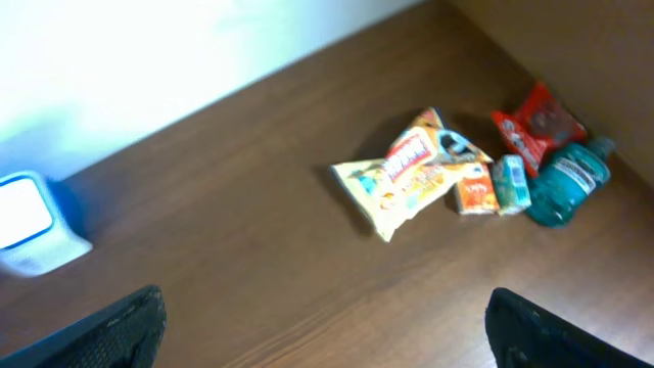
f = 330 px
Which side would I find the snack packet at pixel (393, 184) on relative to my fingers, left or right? right
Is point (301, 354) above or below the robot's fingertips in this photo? below
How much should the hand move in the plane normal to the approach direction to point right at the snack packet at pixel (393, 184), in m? 0.098 right, 0.130 down
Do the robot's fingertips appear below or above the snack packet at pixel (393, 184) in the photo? below
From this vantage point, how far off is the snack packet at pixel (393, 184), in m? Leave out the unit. 0.479
